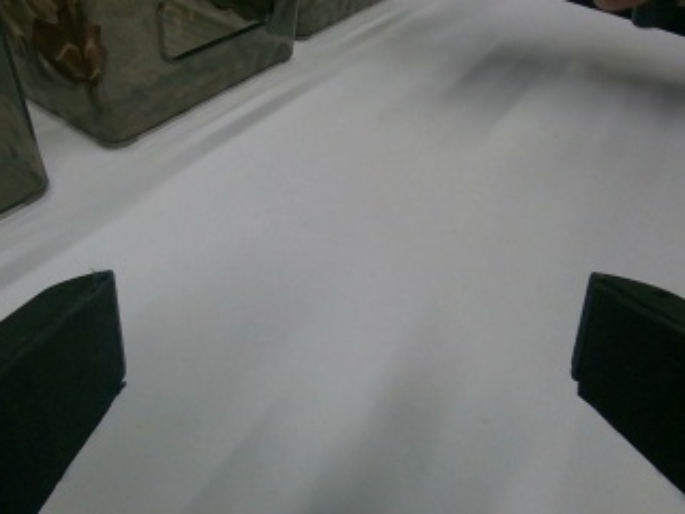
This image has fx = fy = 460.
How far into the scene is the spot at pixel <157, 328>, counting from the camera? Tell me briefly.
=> From where the picture was taken, the spot at pixel <157, 328> is about 5.9 inches away.
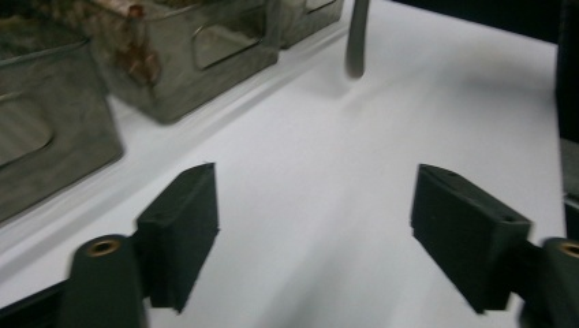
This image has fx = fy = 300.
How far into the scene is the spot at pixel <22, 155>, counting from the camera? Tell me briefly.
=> From where the picture was taken, the spot at pixel <22, 155> is about 5.8 inches away.
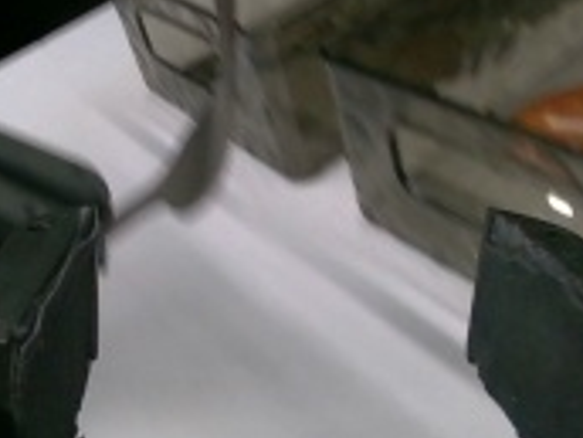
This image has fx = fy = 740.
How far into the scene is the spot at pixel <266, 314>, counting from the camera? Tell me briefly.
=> From where the picture was taken, the spot at pixel <266, 314> is about 10.8 inches away.
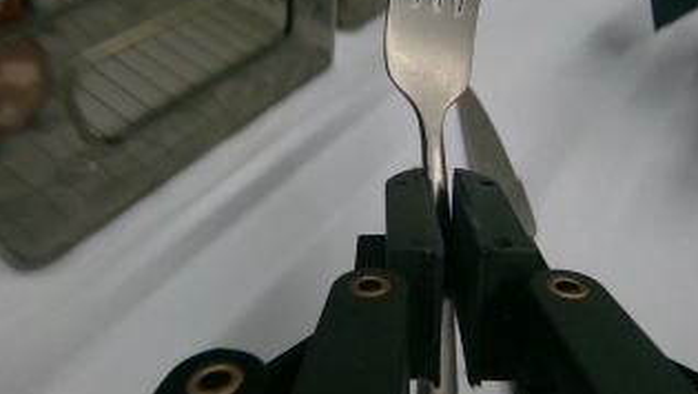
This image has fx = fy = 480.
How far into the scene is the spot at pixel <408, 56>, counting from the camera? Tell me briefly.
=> From where the picture was taken, the spot at pixel <408, 56> is about 4.9 inches away.
